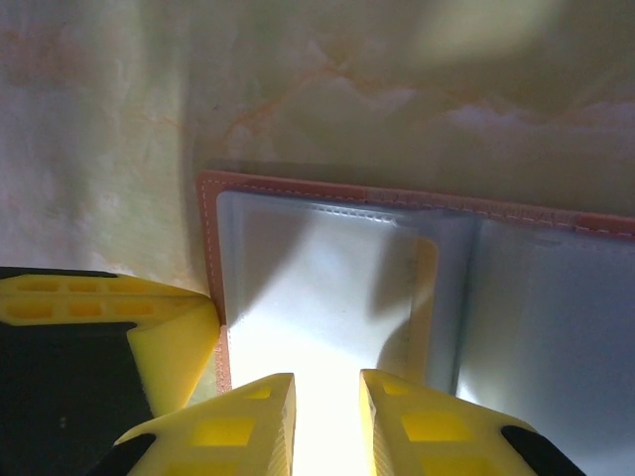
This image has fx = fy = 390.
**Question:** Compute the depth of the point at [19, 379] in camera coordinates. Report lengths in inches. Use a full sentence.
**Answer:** The depth of the point at [19, 379] is 3 inches.

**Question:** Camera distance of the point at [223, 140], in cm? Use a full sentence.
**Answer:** Seen from the camera, the point at [223, 140] lies at a depth of 12 centimeters.

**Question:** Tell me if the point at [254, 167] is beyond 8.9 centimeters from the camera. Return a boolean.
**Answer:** true

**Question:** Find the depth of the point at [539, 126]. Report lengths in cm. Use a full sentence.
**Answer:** The distance between the lens and the point at [539, 126] is 7 centimeters.

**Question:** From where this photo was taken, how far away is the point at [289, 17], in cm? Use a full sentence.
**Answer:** The estimated depth of the point at [289, 17] from the camera is 10 centimeters.

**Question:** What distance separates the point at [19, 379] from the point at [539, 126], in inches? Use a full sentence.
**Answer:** The real-world distance between the point at [19, 379] and the point at [539, 126] is approximately 5 inches.

